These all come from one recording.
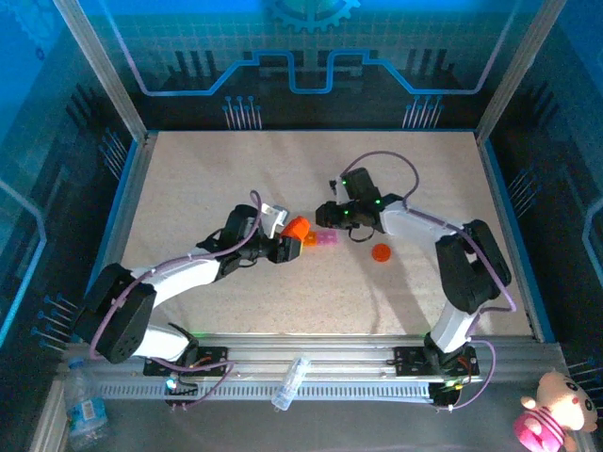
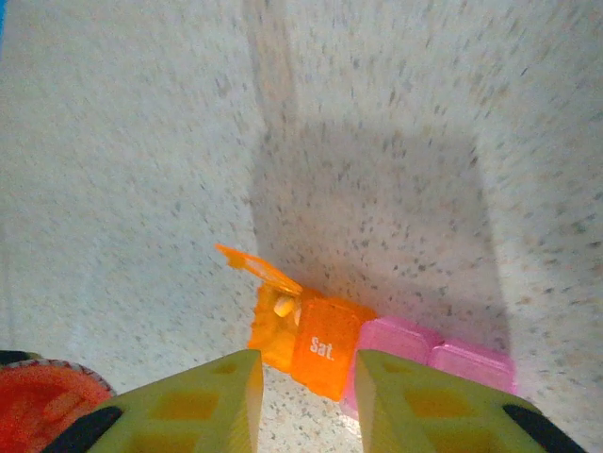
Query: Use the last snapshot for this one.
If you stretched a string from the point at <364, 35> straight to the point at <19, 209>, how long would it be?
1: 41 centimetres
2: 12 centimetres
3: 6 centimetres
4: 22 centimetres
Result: 1: 41 centimetres
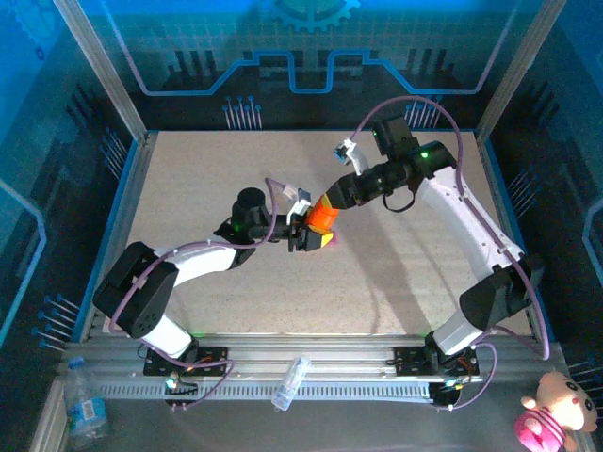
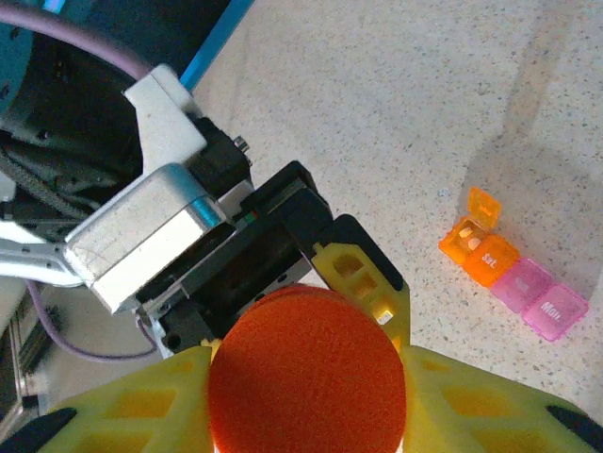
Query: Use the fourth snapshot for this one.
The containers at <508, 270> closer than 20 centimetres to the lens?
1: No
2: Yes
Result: 1: No
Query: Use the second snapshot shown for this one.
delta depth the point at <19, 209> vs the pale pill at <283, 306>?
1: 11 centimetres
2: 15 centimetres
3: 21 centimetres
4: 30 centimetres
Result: 3: 21 centimetres
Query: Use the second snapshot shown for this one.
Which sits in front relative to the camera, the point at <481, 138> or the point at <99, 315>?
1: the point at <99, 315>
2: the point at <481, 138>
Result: 2: the point at <481, 138>
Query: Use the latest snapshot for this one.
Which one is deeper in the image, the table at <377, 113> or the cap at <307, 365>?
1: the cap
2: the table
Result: 2: the table
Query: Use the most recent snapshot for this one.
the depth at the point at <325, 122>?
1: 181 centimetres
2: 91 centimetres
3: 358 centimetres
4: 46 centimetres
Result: 4: 46 centimetres
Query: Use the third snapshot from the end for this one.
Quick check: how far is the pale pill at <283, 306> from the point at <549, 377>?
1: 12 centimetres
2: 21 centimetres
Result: 1: 12 centimetres
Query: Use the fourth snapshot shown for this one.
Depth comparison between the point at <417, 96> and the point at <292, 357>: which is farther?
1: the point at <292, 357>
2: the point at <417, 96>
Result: 2: the point at <417, 96>
